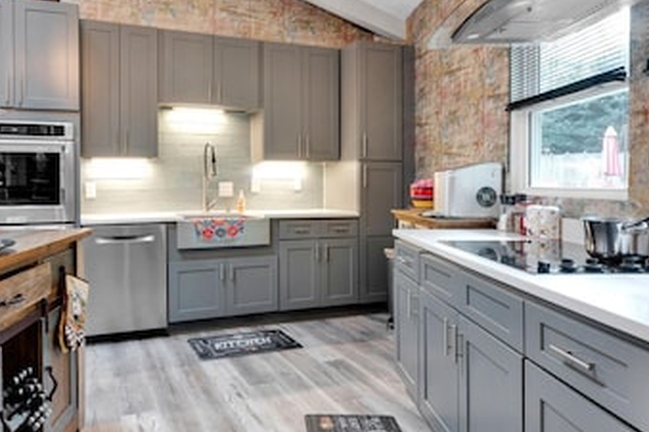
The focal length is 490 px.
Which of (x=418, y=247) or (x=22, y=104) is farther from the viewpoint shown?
(x=22, y=104)

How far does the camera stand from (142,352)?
344 centimetres

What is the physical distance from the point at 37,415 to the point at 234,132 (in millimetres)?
3286

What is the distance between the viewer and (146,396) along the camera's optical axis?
2749mm

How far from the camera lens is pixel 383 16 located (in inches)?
189

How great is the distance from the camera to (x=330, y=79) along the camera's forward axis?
4.70m

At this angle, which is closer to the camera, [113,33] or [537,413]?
[537,413]

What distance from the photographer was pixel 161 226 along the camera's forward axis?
3773 mm

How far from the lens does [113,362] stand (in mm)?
3237

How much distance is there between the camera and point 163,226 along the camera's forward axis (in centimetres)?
379

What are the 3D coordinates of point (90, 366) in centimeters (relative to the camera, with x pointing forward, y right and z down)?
(315, -156, 99)

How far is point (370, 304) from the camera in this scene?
4852 millimetres

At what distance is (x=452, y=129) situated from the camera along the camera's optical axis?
4.13m

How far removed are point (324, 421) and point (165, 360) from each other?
1298mm

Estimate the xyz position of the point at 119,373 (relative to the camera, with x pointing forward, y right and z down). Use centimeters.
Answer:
(305, -132, 100)

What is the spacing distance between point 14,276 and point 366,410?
1.91 metres

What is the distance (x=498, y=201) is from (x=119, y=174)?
2984mm

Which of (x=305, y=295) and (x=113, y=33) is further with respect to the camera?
(x=305, y=295)

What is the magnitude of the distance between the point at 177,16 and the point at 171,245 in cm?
218

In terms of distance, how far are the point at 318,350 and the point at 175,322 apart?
1177mm

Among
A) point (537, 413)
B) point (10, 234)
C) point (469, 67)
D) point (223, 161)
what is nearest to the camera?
point (537, 413)

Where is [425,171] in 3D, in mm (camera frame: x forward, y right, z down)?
(4599, 859, -421)

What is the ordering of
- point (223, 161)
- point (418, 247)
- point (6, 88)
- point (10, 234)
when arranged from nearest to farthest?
point (10, 234)
point (418, 247)
point (6, 88)
point (223, 161)
